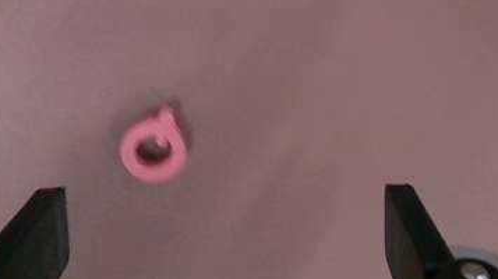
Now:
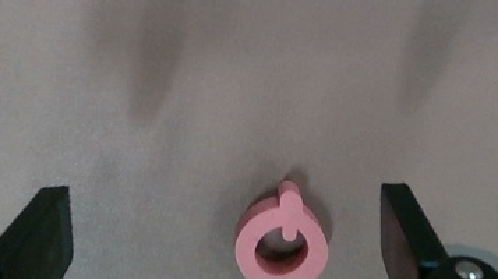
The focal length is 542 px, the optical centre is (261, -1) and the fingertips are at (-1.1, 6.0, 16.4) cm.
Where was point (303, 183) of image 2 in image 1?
[177, 108]
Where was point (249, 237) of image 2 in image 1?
[131, 140]
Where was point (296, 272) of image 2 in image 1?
[162, 168]
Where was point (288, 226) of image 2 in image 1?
[160, 135]
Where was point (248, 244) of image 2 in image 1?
[130, 144]
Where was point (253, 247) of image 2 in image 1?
[134, 147]
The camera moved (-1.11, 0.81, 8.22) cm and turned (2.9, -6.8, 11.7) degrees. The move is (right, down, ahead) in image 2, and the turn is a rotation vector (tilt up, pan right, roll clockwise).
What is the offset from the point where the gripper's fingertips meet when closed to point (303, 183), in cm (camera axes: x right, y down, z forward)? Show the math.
In image 1: (177, 108)
Lens distortion: small
Without the rotation = (177, 108) rotated by (-2.9, 6.8, -11.7) degrees = (268, 144)
Shift in y = 144 - 183 = -39 px
Pixels from centre = 144 - (-1) = 145 px
Depth = (focal length * move down - pixels from centre * move ahead) / shift = (542 * 0.81 - 145 * 8.22) / (-39) = (439.02 - 1191.9) / (-39) = -752.88 / (-39) = 19.3 cm
Right of the camera = (x - centre x) * depth / focal length = (303 - 261) * 19.3 / 542 = 1.5 cm
Down from the camera = (y - centre y) * depth / focal length = (183 - (-1)) * 19.3 / 542 = 6.6 cm
Offset = (right, down, depth) - fingertips = (1.5, 6.6, 19.3) - (-1.1, 6.0, 16.4) = (2.6, 0.6, 2.9) cm
Would the fingertips close on that exact spot? no
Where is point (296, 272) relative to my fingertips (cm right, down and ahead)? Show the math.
In image 1: (162, 168)
Lens distortion: small
Without the rotation = (162, 168) rotated by (-2.9, 6.8, -11.7) degrees = (265, 207)
Shift in y = 207 - 272 = -65 px
Pixels from centre = 207 - (-1) = 208 px
Depth = (focal length * move down - pixels from centre * move ahead) / shift = (542 * 0.81 - 208 * 8.22) / (-65) = (439.02 - 1709.76) / (-65) = -1270.74 / (-65) = 19.5 cm
Right of the camera = (x - centre x) * depth / focal length = (296 - 261) * 19.5 / 542 = 1.3 cm
Down from the camera = (y - centre y) * depth / focal length = (272 - (-1)) * 19.5 / 542 = 9.8 cm
Offset = (right, down, depth) - fingertips = (1.3, 9.8, 19.5) - (-1.1, 6.0, 16.4) = (2.4, 3.8, 3.1) cm
Would the fingertips close on that exact spot? no
